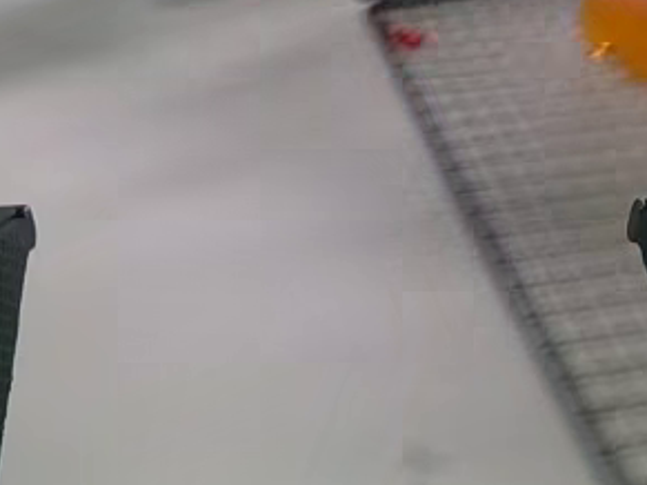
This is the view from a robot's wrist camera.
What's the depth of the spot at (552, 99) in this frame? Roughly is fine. About 0.37 meters.
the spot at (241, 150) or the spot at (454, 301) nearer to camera The spot at (454, 301), by the look of it.
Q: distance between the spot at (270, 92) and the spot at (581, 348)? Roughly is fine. Approximately 0.18 meters.
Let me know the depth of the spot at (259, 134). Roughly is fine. Looks like 0.36 meters.
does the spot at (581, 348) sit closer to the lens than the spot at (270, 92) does yes
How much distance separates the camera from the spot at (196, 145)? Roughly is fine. It's 0.36 meters away.
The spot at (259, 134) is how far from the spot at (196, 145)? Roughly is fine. About 0.03 meters, straight-line.
